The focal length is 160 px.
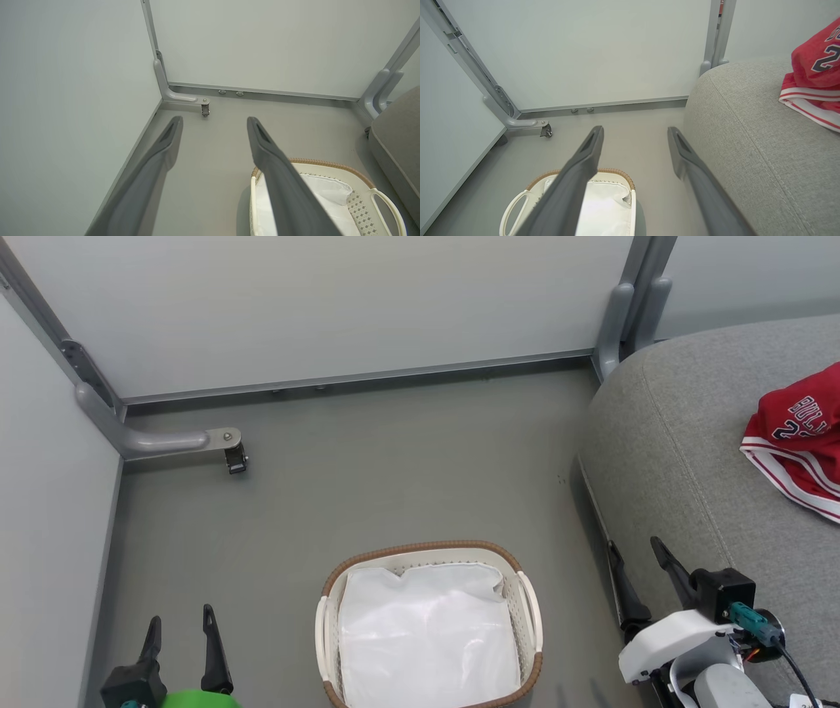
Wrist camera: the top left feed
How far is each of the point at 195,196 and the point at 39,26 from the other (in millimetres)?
509

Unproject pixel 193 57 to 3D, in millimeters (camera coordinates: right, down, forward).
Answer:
(-73, -238, 692)

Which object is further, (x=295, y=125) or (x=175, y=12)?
(x=295, y=125)

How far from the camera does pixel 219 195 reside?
0.486 m

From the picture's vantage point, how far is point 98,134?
355 mm

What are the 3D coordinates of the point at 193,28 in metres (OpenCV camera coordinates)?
(-0.065, -0.322, 0.613)

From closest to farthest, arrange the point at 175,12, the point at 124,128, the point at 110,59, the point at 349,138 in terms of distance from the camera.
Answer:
the point at 110,59 → the point at 124,128 → the point at 175,12 → the point at 349,138

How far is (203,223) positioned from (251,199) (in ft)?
0.642

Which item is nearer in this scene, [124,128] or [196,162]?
[124,128]

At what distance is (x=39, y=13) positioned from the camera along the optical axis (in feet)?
0.700

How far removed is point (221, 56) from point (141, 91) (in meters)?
0.353

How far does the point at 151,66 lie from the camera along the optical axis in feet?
1.899

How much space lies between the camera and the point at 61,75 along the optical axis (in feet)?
0.852

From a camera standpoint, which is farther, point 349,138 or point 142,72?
point 349,138

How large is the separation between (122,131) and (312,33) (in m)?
0.721

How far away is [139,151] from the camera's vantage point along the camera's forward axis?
59.6 centimetres

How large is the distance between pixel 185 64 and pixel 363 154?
805mm

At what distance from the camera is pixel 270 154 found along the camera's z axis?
0.075 meters

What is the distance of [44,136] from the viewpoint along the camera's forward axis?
0.794 feet

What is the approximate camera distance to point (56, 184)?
26.7 centimetres

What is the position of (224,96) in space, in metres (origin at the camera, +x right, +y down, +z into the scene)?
(0.075, -0.085, 0.847)

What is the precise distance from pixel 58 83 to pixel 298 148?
714mm

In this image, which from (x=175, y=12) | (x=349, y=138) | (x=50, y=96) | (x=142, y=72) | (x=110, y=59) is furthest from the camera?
(x=349, y=138)
